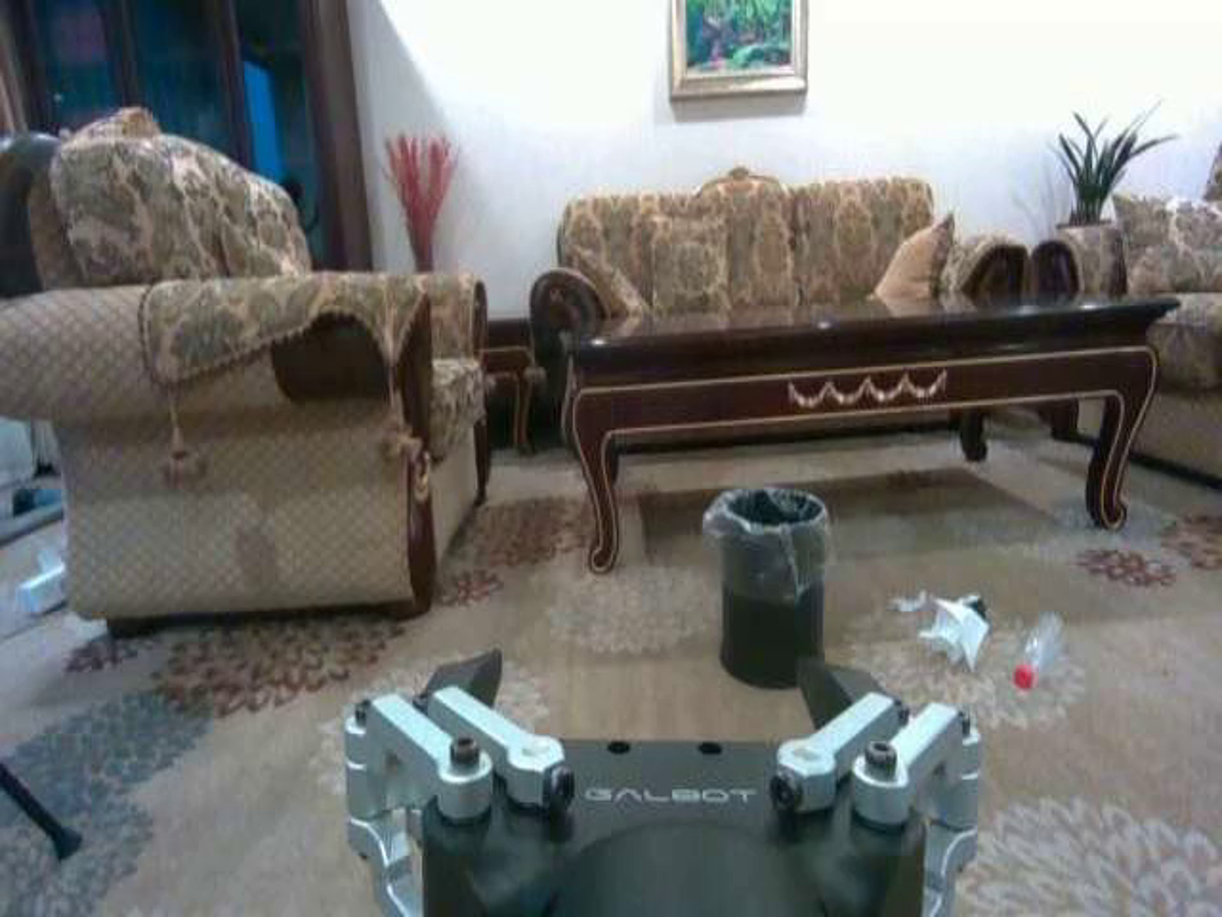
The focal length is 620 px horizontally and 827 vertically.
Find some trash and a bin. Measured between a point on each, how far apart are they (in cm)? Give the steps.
Trash: at (976, 633), depth ≈ 125.2 cm
Bin: at (768, 583), depth ≈ 119.8 cm
Difference in the image plane ≈ 44.6 cm
Depth difference = 125.2 − 119.8 = 5.4 cm
Total distance = √(difference in the image plane² + depth difference²) = √(44.6² + 5.4²) = 44.9 cm
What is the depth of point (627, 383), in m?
1.69
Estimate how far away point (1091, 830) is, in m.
0.88
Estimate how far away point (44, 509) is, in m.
2.57
